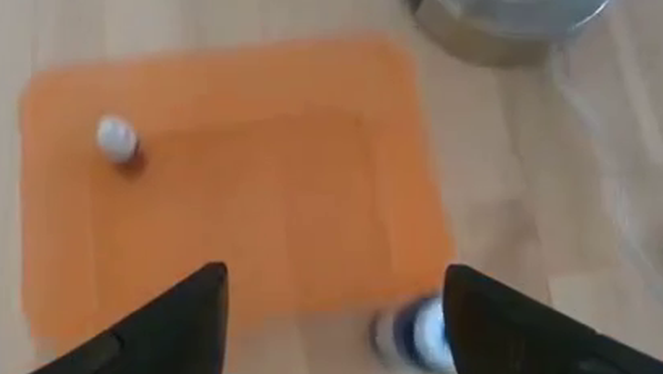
Question: If I'm looking through this camera, how far away is the spot at pixel (114,331)? Measure in cm. Just the number.
Answer: 7.3

Question: How far is the spot at pixel (235,4) from where the picture was taken? Measure in cm. Just the number.
Answer: 32.9

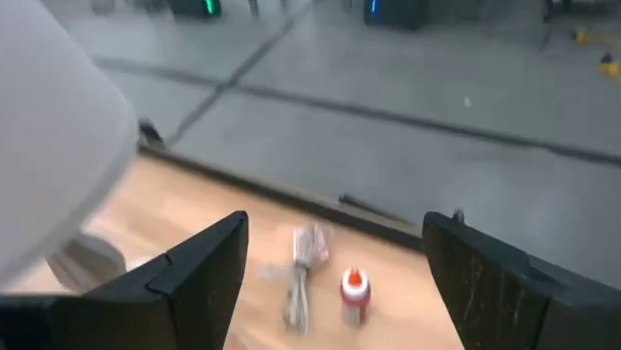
Question: If I'm looking through this camera, how far away is the spot at pixel (200,26)? Measure in cm. Just the number.
Answer: 303.1

Question: How far is the spot at pixel (108,256) from where the picture was taken? Measure in cm. Just the number.
Answer: 34.2

